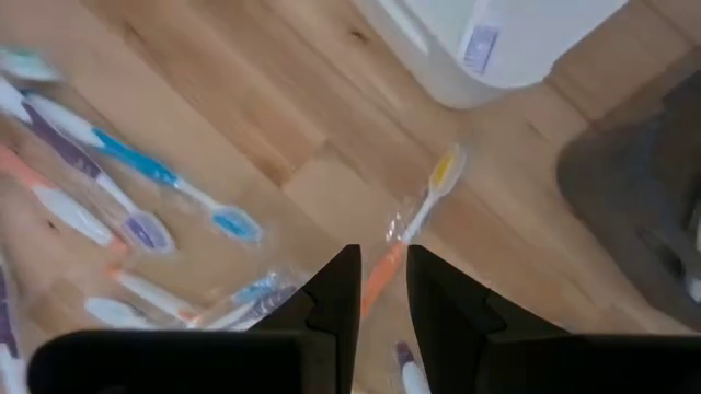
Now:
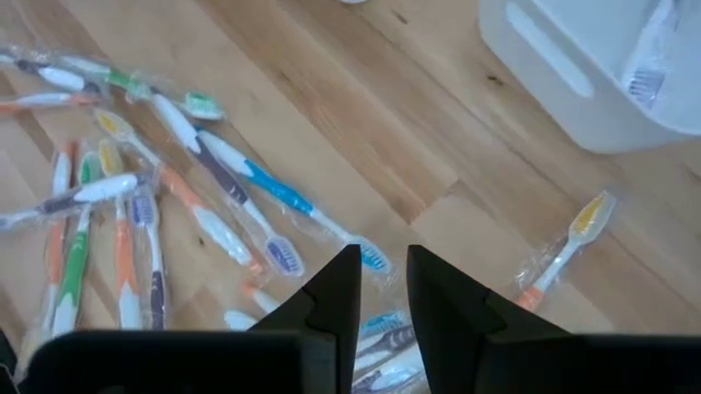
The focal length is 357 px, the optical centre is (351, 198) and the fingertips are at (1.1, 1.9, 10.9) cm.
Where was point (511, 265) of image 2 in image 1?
[379, 222]
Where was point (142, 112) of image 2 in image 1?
out of view
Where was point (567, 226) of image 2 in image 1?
[427, 179]
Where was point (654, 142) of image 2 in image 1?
[491, 98]
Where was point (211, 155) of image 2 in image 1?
[48, 125]
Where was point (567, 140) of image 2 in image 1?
[427, 95]
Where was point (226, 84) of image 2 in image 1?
[59, 39]
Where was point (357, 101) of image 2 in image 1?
[220, 60]
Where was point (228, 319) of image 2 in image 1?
[91, 308]
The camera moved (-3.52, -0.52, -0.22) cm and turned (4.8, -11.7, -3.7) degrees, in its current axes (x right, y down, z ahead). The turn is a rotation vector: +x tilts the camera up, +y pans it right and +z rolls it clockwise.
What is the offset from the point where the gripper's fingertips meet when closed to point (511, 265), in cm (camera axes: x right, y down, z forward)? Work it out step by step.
In image 1: (379, 222)
Lens distortion: small
Without the rotation = (379, 222) rotated by (-4.8, 11.7, 3.7) degrees = (453, 258)
Parallax in x = 453 - 511 = -58 px
Pixels from centre = 453 - 351 = 102 px
Depth = (focal length * move right - pixels from centre * move ahead) / parallax = (357 * (-3.52) - 102 * (-0.22)) / (-58) = (-1256.64 - (-22.44)) / (-58) = -1234.2 / (-58) = 21.3 cm
Right of the camera = (x - centre x) * depth / focal length = (511 - 351) * 21.3 / 357 = 9.5 cm
Down from the camera = (y - centre y) * depth / focal length = (265 - 198) * 21.3 / 357 = 4.0 cm
From the fingertips = (right, down, depth) - fingertips = (9.5, 4.0, 21.3) - (1.1, 1.9, 10.9) = (8.4, 2.1, 10.4) cm
Would closing now pinch that exact spot? no
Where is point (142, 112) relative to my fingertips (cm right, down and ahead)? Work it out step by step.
In image 1: out of view, so can't triangulate
Depth by eye ≈ 28.8 cm
Right of the camera ≈ -17.0 cm
Down from the camera ≈ -7.1 cm
From the fingertips = (right, down, depth) - fingertips = (-17.0, -7.1, 28.8) - (1.1, 1.9, 10.9) = (-18.1, -9.0, 17.9) cm
Would closing now pinch that exact spot? no
